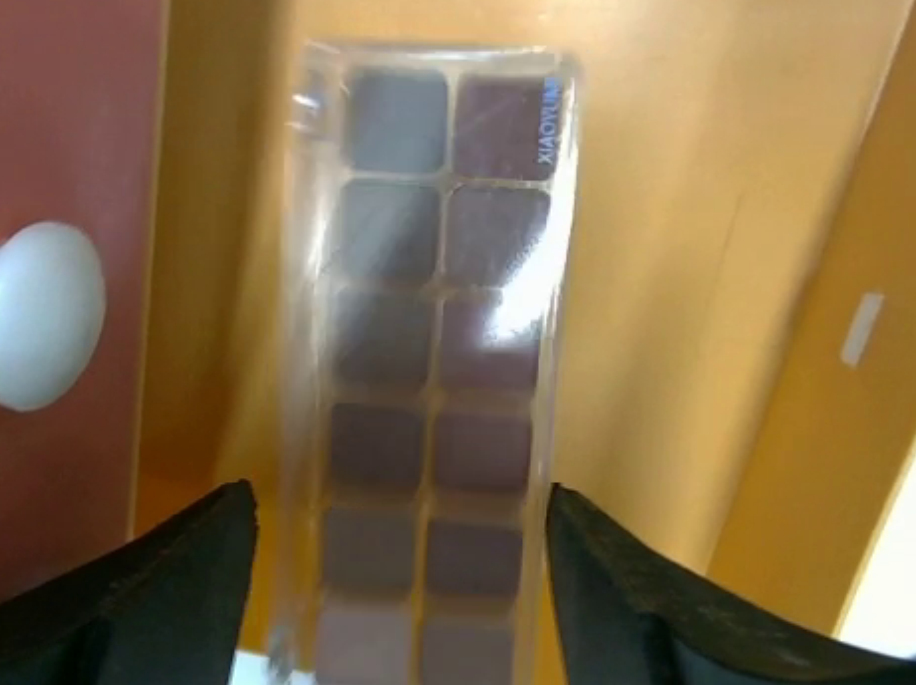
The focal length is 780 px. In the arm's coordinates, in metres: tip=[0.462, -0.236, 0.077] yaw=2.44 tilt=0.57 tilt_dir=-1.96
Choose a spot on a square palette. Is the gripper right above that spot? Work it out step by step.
Square palette: pixel (434, 159)
Where the gripper would land: (414, 472)
Offset right in the picture ≈ 0.001 m
Offset up in the picture ≈ 0.062 m
Picture right, in the arm's axes = (cos(yaw), sin(yaw)) = (cos(2.44), sin(2.44)) = (-0.764, 0.645)
Picture up, in the arm's axes = (-sin(yaw), cos(yaw)) = (-0.645, -0.764)
Move = offset right * picture right + offset up * picture up = 0.001 * (-0.764, 0.645) + 0.062 * (-0.645, -0.764) = (-0.041, -0.047) m
Target = tip + move = (0.462, -0.236) + (-0.041, -0.047) = (0.421, -0.283) m
Length of the move = sqrt((-0.041)^2 + (-0.047)^2) = 0.062 m
Lined up (within 0.02 m)? 0.062 >= 0.02, so no
